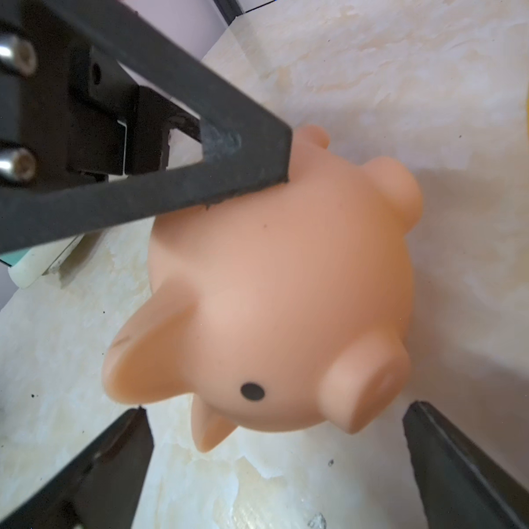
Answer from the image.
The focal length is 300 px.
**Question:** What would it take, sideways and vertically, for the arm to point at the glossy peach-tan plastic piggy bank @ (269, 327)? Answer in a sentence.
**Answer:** The gripper is lined up with the glossy peach-tan plastic piggy bank @ (269, 327) once it moves 3 millimetres left and 36 millimetres up.

